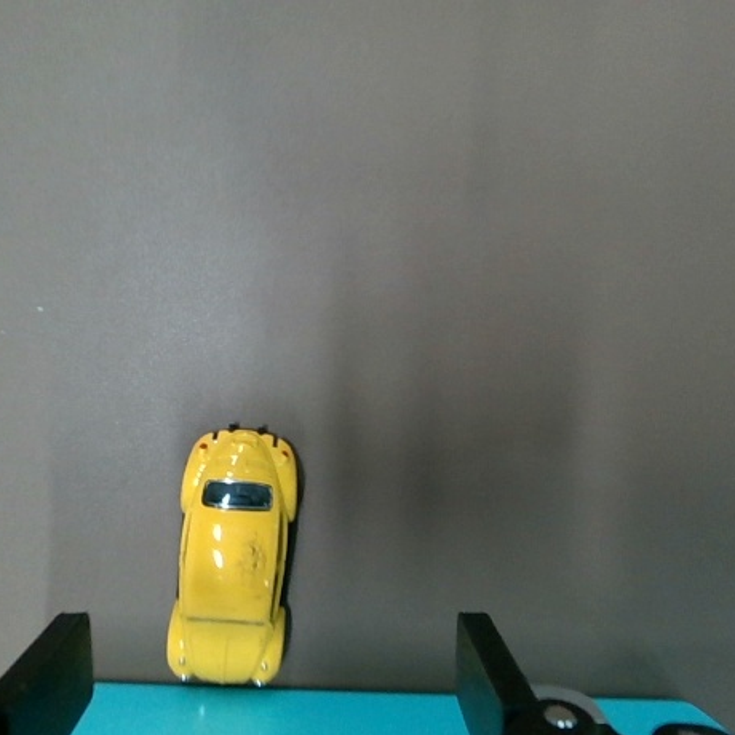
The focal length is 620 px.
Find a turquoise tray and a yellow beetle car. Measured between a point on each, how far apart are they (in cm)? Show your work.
Turquoise tray: pixel (278, 727), depth ≈ 23.9 cm
Yellow beetle car: pixel (230, 556), depth ≈ 23.4 cm
Difference across the image ≈ 7.0 cm
Depth difference = 23.9 - 23.4 = 0.5 cm
Straight-line distance = √(difference across the image² + depth difference²) = √(7.0² + 0.5²) = 7.0 cm
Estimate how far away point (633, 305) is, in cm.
26.6
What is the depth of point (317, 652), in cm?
27.4
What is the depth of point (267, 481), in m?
0.24
